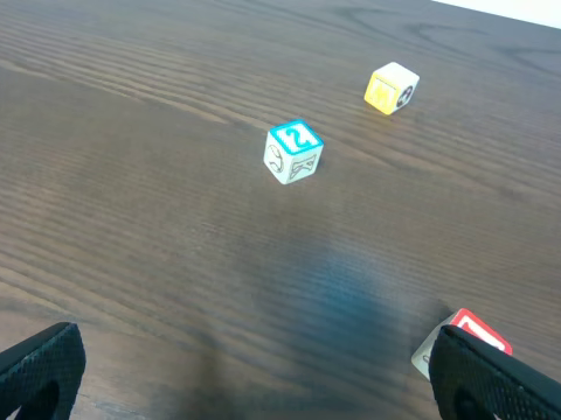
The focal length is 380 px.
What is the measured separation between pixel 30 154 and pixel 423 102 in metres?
0.34

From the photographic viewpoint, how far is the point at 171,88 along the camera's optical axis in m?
0.33

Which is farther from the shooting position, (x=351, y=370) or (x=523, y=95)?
(x=523, y=95)

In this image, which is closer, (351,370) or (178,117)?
(351,370)

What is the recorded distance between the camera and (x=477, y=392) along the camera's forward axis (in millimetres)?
80

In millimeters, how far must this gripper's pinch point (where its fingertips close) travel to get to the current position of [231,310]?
124

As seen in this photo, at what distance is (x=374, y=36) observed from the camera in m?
0.44

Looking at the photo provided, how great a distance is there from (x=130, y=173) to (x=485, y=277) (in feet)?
0.82

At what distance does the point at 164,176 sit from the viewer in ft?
0.87

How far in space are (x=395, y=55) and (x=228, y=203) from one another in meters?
0.28

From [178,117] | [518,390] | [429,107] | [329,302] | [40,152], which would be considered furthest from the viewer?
[429,107]

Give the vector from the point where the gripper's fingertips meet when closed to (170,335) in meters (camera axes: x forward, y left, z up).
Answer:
(0.106, 0.052, -0.034)

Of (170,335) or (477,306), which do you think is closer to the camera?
(170,335)

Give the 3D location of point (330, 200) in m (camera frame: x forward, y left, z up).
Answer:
(0.277, -0.035, 0.007)

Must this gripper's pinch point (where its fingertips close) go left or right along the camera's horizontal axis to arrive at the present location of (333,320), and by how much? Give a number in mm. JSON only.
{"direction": "right", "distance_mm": 38}

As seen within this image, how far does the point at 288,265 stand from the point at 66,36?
1.035ft

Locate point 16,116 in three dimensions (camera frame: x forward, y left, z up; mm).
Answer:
(280, 206, 73)

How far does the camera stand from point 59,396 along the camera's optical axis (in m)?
0.08

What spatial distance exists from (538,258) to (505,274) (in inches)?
1.32

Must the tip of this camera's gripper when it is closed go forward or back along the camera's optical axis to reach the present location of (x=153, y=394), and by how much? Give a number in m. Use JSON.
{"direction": "forward", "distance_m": 0.087}

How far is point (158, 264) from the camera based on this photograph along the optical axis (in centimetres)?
22.5

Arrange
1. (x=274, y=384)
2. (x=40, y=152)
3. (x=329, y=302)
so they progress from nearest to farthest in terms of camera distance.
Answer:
1. (x=274, y=384)
2. (x=329, y=302)
3. (x=40, y=152)

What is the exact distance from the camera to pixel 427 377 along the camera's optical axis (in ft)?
0.69

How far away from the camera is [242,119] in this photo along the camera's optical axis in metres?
0.32

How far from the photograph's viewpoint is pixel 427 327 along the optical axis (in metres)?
0.23

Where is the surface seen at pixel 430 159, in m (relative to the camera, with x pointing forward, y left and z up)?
(0.322, -0.123, 0.042)

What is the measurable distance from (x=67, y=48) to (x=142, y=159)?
16.6cm
